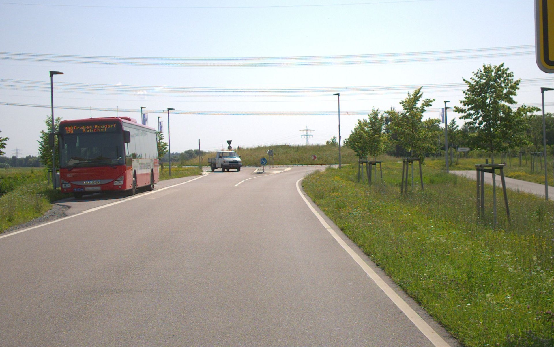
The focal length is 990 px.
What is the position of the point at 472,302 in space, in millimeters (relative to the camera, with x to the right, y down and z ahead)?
(1779, 1183, 8925)

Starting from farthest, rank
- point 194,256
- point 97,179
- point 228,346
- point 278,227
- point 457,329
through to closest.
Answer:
point 97,179 > point 278,227 > point 194,256 > point 457,329 > point 228,346

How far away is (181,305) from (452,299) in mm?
2759

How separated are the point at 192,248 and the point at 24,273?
3.82 meters

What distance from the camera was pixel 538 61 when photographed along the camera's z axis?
357 inches

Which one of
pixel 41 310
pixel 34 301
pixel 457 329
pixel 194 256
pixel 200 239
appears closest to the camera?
pixel 457 329

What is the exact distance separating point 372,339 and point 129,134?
29.5 meters

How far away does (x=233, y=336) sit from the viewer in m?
8.35

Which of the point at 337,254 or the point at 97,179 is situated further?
the point at 97,179

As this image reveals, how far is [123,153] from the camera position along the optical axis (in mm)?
38091

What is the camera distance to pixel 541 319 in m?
7.71

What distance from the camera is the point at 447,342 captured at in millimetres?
8129

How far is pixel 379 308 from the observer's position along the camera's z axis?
990 centimetres

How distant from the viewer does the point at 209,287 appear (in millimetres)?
11506

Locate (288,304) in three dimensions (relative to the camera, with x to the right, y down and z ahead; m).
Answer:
(0.13, 1.36, 10.16)

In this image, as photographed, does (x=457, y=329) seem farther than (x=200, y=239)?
No

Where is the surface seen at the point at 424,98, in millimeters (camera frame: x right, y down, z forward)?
(5667, -2680, 37488)

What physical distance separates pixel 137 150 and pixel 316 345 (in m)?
30.6

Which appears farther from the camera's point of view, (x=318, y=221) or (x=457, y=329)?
(x=318, y=221)

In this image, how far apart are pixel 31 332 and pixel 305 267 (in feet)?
18.3

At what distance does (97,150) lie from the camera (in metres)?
38.4

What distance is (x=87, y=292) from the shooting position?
10.9 m

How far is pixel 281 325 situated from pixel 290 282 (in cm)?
312
